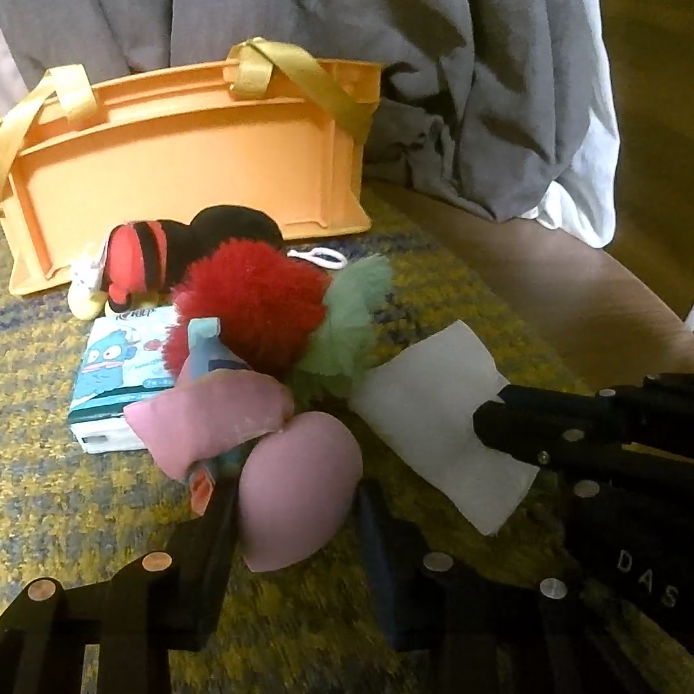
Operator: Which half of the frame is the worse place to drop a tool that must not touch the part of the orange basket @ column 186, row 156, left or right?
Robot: left
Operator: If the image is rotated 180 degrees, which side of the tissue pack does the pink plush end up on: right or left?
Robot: left
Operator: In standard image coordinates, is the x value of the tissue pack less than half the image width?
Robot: yes
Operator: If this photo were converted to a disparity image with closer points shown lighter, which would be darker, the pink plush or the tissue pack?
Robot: the tissue pack
